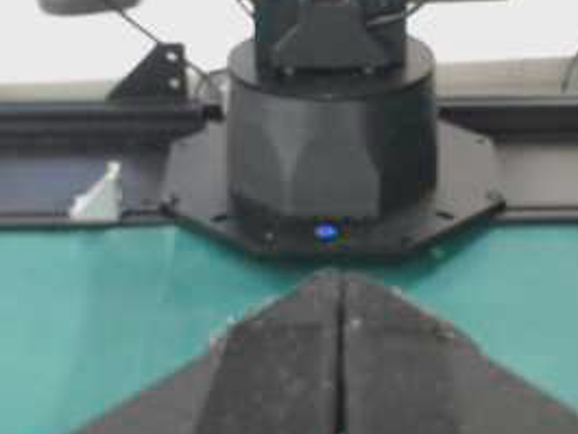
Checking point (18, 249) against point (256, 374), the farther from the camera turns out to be point (18, 249).
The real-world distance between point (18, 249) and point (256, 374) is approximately 69.6 cm.
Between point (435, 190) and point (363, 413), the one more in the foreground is point (363, 413).
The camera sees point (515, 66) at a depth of 109.5 cm.
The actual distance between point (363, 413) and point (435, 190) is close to 70.2 cm.
